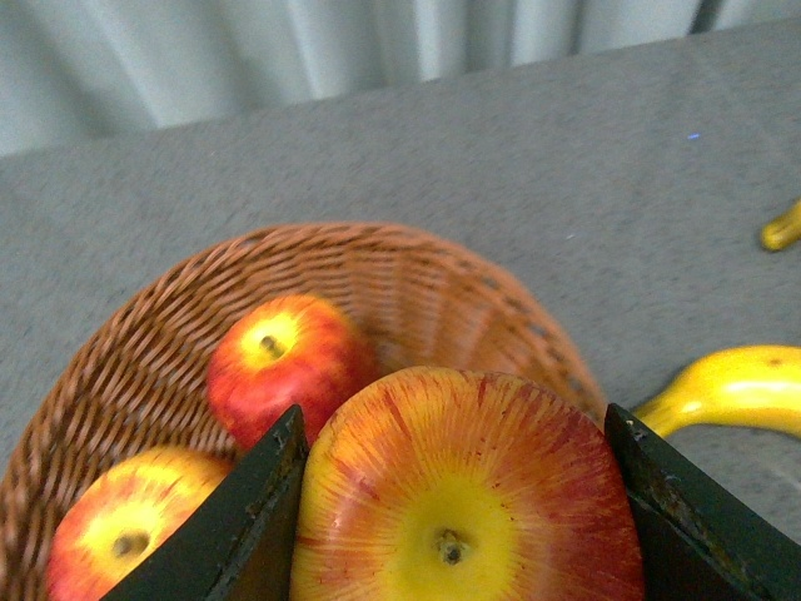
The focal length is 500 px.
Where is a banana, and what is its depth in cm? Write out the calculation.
Pixel: (741, 385)
Edges: (716, 352), (716, 423)
Size in the image = 423 − 352 = 71 px
Actual size ≈ 3.3 cm
Depth = focal length × actual size ÷ size in the image = 500 × 3.3 ÷ 71 = 23.2 cm
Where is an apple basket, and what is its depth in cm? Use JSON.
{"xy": [434, 306], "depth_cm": 24.7}
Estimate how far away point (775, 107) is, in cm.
37.4
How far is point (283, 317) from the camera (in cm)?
20.9
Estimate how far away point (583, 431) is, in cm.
8.7
